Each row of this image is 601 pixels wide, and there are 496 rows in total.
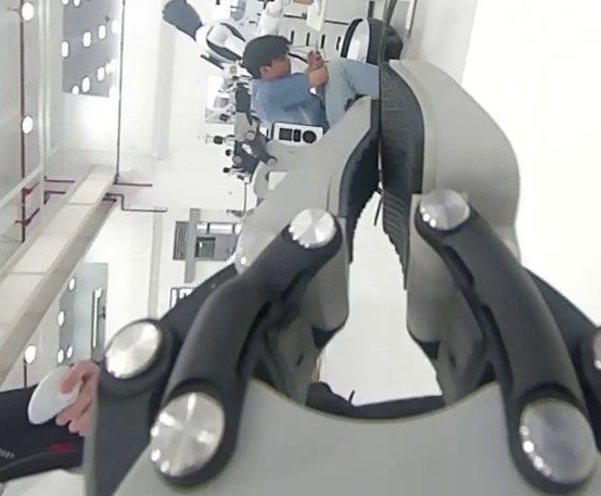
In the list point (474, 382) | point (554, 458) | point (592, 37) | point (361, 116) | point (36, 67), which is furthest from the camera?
point (36, 67)

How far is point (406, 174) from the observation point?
10.4cm

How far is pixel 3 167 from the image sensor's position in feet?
21.129

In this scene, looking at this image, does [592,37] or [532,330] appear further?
[592,37]

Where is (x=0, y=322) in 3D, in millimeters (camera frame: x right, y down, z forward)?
(-3112, 621, 6238)

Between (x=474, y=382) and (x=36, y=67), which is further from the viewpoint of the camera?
(x=36, y=67)

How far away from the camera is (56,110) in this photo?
678.1 centimetres

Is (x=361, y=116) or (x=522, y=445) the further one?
(x=361, y=116)

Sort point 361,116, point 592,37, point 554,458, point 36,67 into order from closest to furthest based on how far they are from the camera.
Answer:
point 554,458 < point 361,116 < point 592,37 < point 36,67

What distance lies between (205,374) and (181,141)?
7259 mm

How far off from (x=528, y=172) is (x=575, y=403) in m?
0.493

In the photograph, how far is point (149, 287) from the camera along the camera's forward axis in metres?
7.004

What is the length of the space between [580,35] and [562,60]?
34 millimetres

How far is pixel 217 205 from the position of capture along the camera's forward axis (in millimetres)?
7076

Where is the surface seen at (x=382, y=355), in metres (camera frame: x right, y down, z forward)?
(0.497, 0.569, 3.052)

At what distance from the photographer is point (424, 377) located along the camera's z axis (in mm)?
2469

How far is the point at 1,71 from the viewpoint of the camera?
5948 millimetres

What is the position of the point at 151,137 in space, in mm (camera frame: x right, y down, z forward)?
(-2053, -1592, 6995)

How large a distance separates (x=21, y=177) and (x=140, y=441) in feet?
24.835

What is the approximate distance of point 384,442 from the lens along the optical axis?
0.068 m

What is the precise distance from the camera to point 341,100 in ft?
7.974

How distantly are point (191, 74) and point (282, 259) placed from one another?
7079mm

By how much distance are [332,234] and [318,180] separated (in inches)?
0.69
